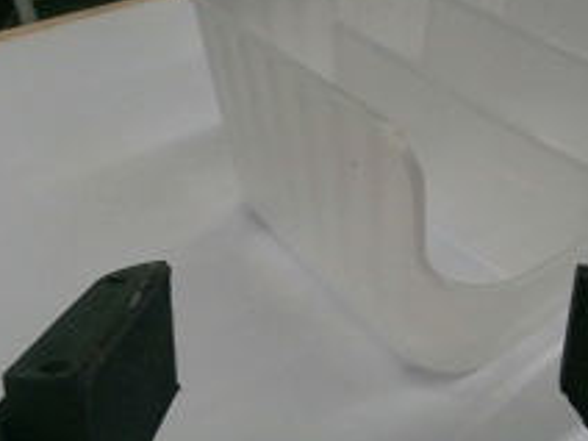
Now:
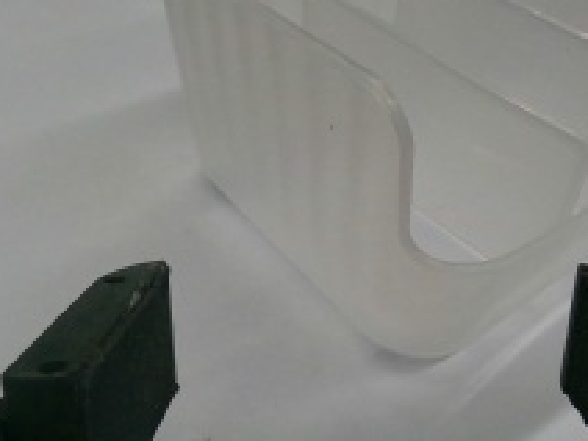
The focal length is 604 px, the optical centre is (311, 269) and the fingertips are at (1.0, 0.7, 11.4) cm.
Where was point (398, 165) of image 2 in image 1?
[411, 198]
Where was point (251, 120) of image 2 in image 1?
[284, 156]
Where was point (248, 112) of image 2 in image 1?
[281, 149]
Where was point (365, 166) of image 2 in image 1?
[384, 198]
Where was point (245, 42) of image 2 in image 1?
[277, 89]
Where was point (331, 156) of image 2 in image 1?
[354, 190]
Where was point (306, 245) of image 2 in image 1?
[337, 269]
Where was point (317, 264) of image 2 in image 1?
[348, 287]
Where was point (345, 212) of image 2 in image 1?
[369, 239]
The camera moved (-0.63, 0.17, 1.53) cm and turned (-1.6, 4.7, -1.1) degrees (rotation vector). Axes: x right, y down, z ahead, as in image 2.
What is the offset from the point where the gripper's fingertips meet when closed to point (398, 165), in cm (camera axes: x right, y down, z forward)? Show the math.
Same point in image 1: (411, 198)
Lens distortion: small
Without the rotation = (411, 198) rotated by (1.6, -4.7, 1.1) degrees = (362, 183)
Shift in x = 362 - 398 = -36 px
Pixels from centre = 362 - 311 = 51 px
Depth = (focal length * move right - pixels from centre * move ahead) / shift = (604 * (-0.63) - 51 * 1.53) / (-36) = (-380.52 - 78.03) / (-36) = -458.55 / (-36) = 12.7 cm
Right of the camera = (x - centre x) * depth / focal length = (398 - 311) * 12.7 / 604 = 1.8 cm
Down from the camera = (y - centre y) * depth / focal length = (165 - 269) * 12.7 / 604 = -2.2 cm
From the fingertips = (right, down, depth) - fingertips = (1.8, -2.2, 12.7) - (1.0, 0.7, 11.4) = (0.8, -2.9, 1.3) cm
Between the fingers? no
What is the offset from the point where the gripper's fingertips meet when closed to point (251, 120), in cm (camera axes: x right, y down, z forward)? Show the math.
Same point in image 1: (284, 156)
Lens distortion: small
Without the rotation = (284, 156) rotated by (1.6, -4.7, 1.1) degrees = (236, 137)
Shift in y = 137 - 120 = 17 px
Pixels from centre = 137 - 269 = -132 px
Depth = (focal length * move down - pixels from centre * move ahead) / shift = (604 * 0.17 - (-132) * 1.53) / 17 = (102.68 - (-201.96)) / 17 = 304.64 / 17 = 17.9 cm
Right of the camera = (x - centre x) * depth / focal length = (251 - 311) * 17.9 / 604 = -1.8 cm
Down from the camera = (y - centre y) * depth / focal length = (120 - 269) * 17.9 / 604 = -4.4 cm
From the fingertips = (right, down, depth) - fingertips = (-1.8, -4.4, 17.9) - (1.0, 0.7, 11.4) = (-2.8, -5.1, 6.5) cm
Between the fingers? no
